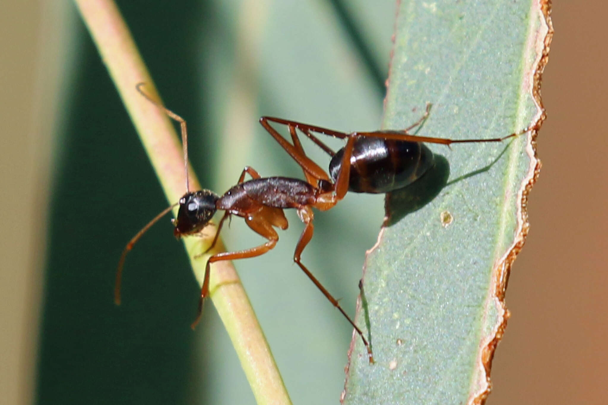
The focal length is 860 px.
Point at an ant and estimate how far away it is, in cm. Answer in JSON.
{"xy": [302, 195], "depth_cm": 3.6}
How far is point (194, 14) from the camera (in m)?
0.04
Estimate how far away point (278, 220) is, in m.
0.04
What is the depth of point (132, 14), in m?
0.04
